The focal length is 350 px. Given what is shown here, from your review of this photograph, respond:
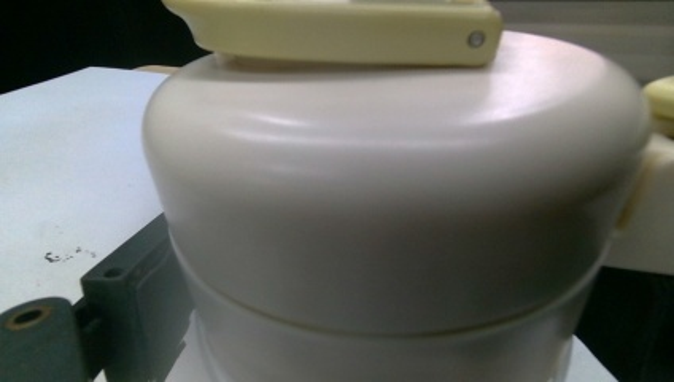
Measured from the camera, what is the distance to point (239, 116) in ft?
0.16

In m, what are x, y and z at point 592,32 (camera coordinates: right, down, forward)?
(0.848, -0.523, 1.137)

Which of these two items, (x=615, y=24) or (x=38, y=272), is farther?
(x=615, y=24)

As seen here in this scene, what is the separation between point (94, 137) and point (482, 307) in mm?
379

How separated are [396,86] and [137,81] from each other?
513 millimetres

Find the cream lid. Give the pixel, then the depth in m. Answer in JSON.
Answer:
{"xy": [398, 167], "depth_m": 0.043}

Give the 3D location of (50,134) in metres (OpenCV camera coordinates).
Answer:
(-0.280, -0.055, 0.335)

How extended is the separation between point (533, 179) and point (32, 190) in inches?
12.93

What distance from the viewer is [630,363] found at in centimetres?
6.7

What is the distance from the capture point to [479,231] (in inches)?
1.77

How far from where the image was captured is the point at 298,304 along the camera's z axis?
0.05 metres

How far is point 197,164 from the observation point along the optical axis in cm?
4.9

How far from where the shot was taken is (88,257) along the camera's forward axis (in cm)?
19.6

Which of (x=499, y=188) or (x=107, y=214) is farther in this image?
(x=107, y=214)

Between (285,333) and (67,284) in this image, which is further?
(67,284)

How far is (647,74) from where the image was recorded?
3.735 feet

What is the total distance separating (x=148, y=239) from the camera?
0.07 meters

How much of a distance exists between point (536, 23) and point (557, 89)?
1.43 metres
